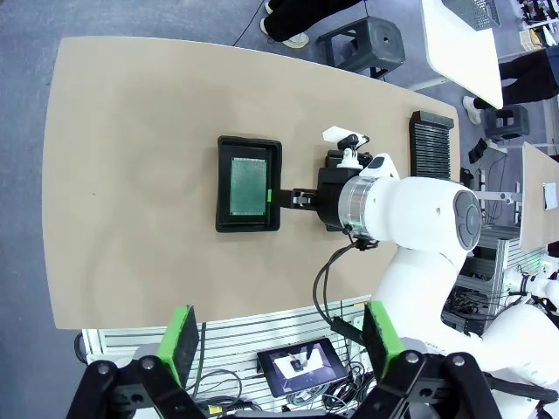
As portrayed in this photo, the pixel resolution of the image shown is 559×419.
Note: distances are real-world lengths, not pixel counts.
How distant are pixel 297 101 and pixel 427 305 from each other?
525 millimetres

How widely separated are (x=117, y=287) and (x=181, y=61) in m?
0.474

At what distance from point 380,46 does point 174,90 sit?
1.260 m

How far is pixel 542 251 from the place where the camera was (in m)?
1.894

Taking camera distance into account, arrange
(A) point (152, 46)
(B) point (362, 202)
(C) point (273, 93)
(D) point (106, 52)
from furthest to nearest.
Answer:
1. (C) point (273, 93)
2. (A) point (152, 46)
3. (D) point (106, 52)
4. (B) point (362, 202)

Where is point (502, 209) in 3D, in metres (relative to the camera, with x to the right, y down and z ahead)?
(2.467, -0.039, 2.877)

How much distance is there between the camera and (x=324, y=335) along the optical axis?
949mm

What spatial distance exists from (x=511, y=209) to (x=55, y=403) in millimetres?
4468

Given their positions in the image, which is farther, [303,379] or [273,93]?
[303,379]

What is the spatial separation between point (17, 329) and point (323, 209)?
63.21 inches

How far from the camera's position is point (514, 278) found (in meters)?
1.544

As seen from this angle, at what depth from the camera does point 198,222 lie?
24.43 inches

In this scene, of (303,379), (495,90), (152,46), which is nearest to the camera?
(152,46)

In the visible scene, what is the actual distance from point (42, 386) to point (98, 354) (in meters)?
1.075

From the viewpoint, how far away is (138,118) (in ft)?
1.803

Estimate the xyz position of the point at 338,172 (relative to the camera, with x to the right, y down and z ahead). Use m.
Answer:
(0.087, -0.060, 0.455)

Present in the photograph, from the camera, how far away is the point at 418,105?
0.867 m

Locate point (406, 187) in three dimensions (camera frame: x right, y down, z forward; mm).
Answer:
(146, -30, 341)

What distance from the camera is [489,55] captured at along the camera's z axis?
3.623ft

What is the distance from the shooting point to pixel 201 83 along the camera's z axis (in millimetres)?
595

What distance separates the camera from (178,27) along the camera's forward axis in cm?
132.0

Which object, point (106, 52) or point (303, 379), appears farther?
point (303, 379)

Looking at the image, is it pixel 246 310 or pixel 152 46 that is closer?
pixel 152 46
